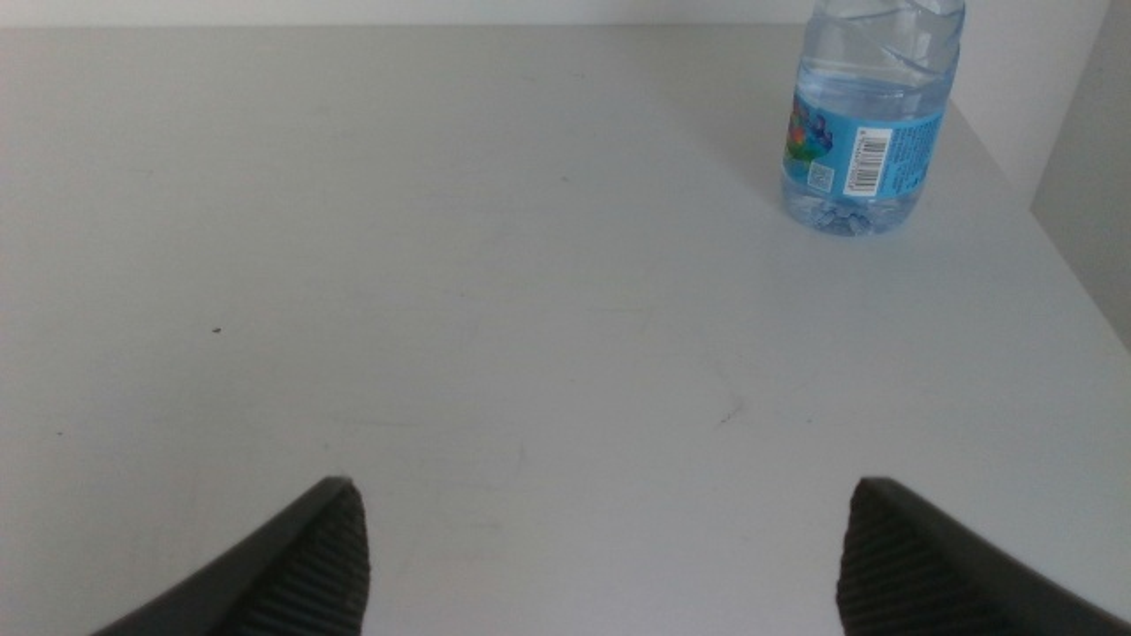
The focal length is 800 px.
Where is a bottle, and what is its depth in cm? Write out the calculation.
Location: (877, 64)
Endpoints: (794, 100), (939, 124)
Size in the image = sqrt((939 - 794)^2 + (124 - 100)^2) = 147 px
True size: about 6.0 cm
Depth = focal length * true size / size in the image = 800 * 6.0 / 147 = 32.7 cm
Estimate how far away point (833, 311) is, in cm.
34.0
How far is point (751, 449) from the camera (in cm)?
28.3
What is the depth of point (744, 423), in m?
0.293
